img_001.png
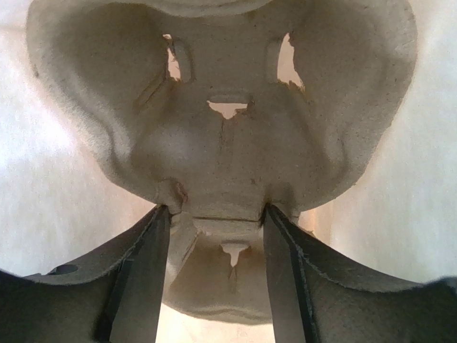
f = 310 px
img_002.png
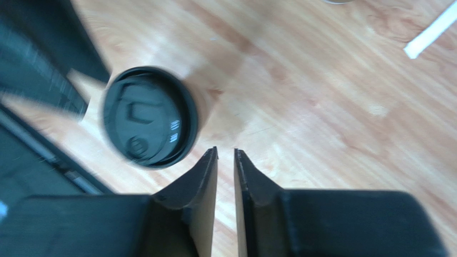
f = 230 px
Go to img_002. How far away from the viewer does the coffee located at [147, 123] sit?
around 0.181 meters
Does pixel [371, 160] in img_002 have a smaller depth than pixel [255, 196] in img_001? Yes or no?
no
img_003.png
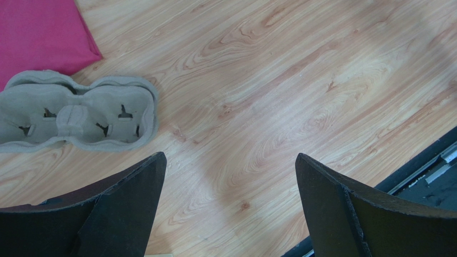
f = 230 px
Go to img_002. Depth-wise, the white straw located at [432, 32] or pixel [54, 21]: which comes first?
pixel [54, 21]
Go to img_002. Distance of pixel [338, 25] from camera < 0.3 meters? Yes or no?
yes
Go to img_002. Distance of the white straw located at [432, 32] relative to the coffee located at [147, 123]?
around 0.275 meters
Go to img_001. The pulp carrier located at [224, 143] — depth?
around 0.140 meters
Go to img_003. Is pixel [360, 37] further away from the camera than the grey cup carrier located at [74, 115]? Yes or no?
yes
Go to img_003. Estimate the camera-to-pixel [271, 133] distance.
around 0.409 meters
